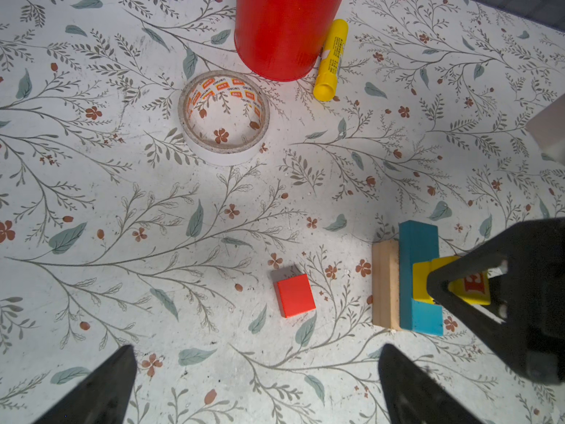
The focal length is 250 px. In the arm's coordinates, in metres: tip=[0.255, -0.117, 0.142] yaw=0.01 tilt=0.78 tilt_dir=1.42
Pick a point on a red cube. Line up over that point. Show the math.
Red cube: pixel (296, 301)
Spot straight below the gripper: (230, 326)
Gap right in the image: about 0.057 m
Gap up in the image: about 0.018 m
Image right, in the arm's axes = (cos(yaw), sin(yaw)) = (cos(0.01), sin(0.01)) = (1.000, 0.010)
Image up, in the arm's axes = (-sin(yaw), cos(yaw)) = (-0.010, 1.000)
Move = gap right * image right + gap up * image up = 0.057 * (1.000, 0.010) + 0.018 * (-0.010, 1.000) = (0.057, 0.019) m
Target = tip + move = (0.255, -0.117) + (0.057, 0.019) = (0.312, -0.098) m
Distance to move = sqrt(0.057^2 + 0.019^2) = 0.060 m
Lined up to begin with (within 0.02 m)? 0.060 >= 0.02, so no
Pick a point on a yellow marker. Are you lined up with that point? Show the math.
Yellow marker: pixel (333, 50)
Spot straight below the gripper: (230, 326)
Gap right in the image: about 0.110 m
Gap up in the image: about 0.279 m
Image right, in the arm's axes = (cos(yaw), sin(yaw)) = (cos(0.01), sin(0.01)) = (1.000, 0.010)
Image up, in the arm's axes = (-sin(yaw), cos(yaw)) = (-0.010, 1.000)
Move = gap right * image right + gap up * image up = 0.110 * (1.000, 0.010) + 0.279 * (-0.010, 1.000) = (0.107, 0.280) m
Target = tip + move = (0.255, -0.117) + (0.107, 0.280) = (0.362, 0.163) m
Distance to move = sqrt(0.107^2 + 0.280^2) = 0.300 m
Lined up (within 0.02 m)? 0.300 >= 0.02, so no
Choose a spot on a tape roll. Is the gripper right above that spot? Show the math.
Tape roll: pixel (223, 105)
Spot straight below the gripper: (230, 326)
Gap right in the image: about -0.014 m
Gap up in the image: about 0.214 m
Image right, in the arm's axes = (cos(yaw), sin(yaw)) = (cos(0.01), sin(0.01)) = (1.000, 0.010)
Image up, in the arm's axes = (-sin(yaw), cos(yaw)) = (-0.010, 1.000)
Move = gap right * image right + gap up * image up = -0.014 * (1.000, 0.010) + 0.214 * (-0.010, 1.000) = (-0.016, 0.214) m
Target = tip + move = (0.255, -0.117) + (-0.016, 0.214) = (0.239, 0.097) m
Distance to move = sqrt((-0.016)^2 + 0.214^2) = 0.215 m
Lined up (within 0.02 m)? 0.215 >= 0.02, so no
